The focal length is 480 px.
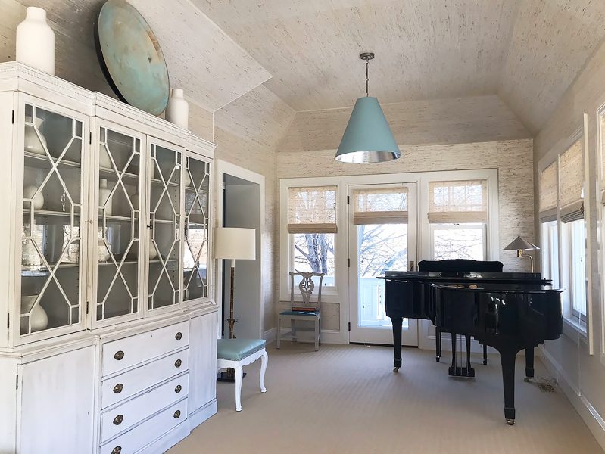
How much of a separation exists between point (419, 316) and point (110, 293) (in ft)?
9.92

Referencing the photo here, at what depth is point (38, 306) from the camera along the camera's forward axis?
2.22 meters

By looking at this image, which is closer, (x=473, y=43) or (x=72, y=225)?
(x=72, y=225)

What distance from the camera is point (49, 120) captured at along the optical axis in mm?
2285

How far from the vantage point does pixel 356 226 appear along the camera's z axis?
6355 mm

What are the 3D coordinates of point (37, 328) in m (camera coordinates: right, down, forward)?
(-1.23, 0.47, 2.22)

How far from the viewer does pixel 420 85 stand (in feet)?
17.3

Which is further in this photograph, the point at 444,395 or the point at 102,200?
the point at 444,395

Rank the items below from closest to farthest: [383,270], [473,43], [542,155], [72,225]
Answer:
1. [72,225]
2. [473,43]
3. [542,155]
4. [383,270]

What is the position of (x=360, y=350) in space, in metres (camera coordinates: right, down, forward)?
(0.72, 1.55, 5.97)

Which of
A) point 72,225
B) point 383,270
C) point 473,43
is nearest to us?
point 72,225

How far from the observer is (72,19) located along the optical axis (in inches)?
109

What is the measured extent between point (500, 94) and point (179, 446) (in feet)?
15.7

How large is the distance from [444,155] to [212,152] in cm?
336

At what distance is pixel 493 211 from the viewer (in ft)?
19.1

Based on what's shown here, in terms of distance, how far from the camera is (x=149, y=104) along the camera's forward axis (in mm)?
3164

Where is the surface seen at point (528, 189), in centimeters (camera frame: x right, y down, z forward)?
(271, -45, 572)

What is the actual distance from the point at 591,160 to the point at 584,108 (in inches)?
17.0

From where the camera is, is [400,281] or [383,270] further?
[383,270]

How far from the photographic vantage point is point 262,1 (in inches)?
136

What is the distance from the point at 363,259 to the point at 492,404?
8.82 feet

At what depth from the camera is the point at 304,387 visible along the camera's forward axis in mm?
4465

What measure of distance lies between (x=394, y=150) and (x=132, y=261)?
2332mm
